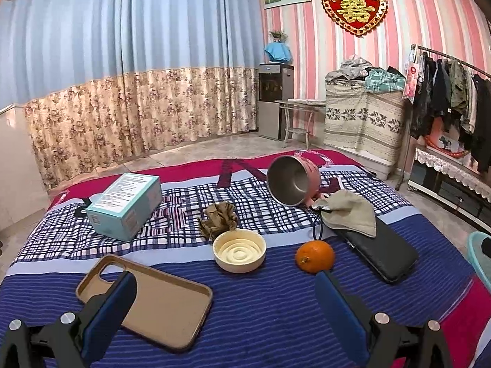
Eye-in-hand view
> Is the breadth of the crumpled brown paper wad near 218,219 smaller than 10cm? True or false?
True
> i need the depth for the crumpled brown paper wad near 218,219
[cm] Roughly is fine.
Approx. 28cm
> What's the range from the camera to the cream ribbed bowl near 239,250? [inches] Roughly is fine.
Approx. 10in
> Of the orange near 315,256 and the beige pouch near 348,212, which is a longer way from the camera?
The beige pouch
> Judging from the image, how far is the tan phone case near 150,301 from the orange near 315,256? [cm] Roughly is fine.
Approx. 18cm
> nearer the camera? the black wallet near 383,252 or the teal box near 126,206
The black wallet
